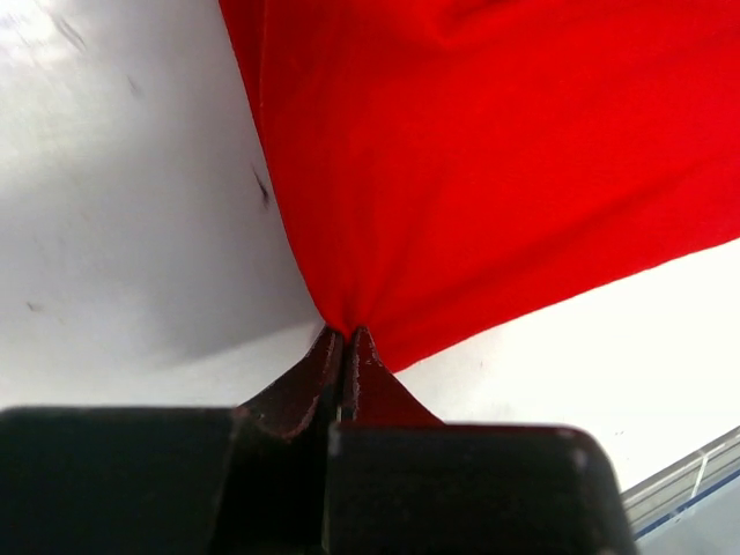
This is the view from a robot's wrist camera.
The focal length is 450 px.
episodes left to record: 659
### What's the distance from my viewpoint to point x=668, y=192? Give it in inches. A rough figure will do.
7

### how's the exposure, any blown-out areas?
Yes, overexposed at lower right

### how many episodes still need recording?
659 episodes

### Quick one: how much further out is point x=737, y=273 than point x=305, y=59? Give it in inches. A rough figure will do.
5

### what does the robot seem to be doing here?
It seems to be gripping a red cloth by its corner, maybe to move or fold it.

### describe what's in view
A piece of red fabric is pinched between the tips of a dark gripper at the bottom of the frame. It spreads up and to the right over a white surface with some dark scuff marks. A grey metallic-looking strip runs along the lower right corner.

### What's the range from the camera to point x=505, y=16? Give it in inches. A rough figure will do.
5

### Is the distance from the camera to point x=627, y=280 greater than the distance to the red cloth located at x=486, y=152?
Yes

